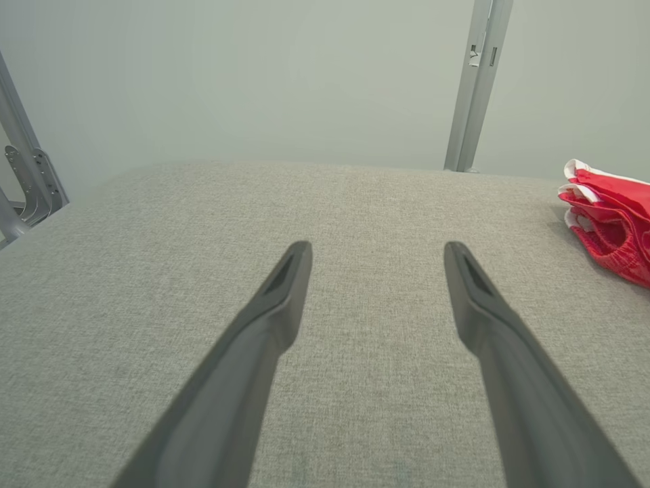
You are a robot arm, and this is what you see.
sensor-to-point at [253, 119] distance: 74 cm
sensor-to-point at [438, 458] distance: 16 cm
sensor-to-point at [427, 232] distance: 30 cm
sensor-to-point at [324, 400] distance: 19 cm
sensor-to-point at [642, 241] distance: 22 cm
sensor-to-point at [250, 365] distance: 7 cm
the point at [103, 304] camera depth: 25 cm
